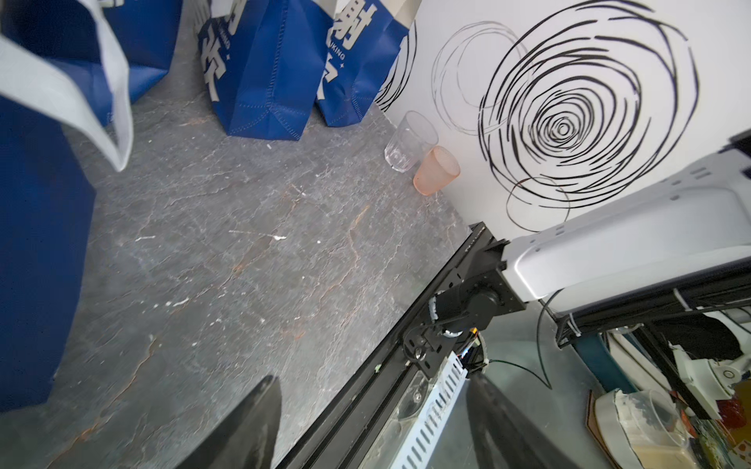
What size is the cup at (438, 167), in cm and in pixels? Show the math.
Actual span ~ 9.8 cm
Opposite edges: (417, 189), (452, 155)
Span in pixels = sqrt((452 - 417)**2 + (189 - 155)**2) = 49 px
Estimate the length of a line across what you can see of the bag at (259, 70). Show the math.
Actual span ~ 15.2 cm
Opposite edges: (203, 70), (322, 70)
Span in pixels = 322 - 203 = 119 px
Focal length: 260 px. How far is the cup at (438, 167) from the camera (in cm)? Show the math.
Depth = focal length * actual span / span in pixels = 260 * 9.8 / 49 = 52.0 cm
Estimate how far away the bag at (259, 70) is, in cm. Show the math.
Depth = focal length * actual span / span in pixels = 260 * 15.2 / 119 = 33.2 cm
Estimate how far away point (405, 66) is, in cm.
63.6
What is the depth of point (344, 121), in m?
0.521
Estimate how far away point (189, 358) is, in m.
0.246
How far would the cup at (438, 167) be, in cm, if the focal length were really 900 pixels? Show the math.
Depth = focal length * actual span / span in pixels = 900 * 9.8 / 49 = 180.0 cm
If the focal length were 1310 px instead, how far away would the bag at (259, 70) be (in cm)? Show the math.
Depth = focal length * actual span / span in pixels = 1310 * 15.2 / 119 = 167.3 cm
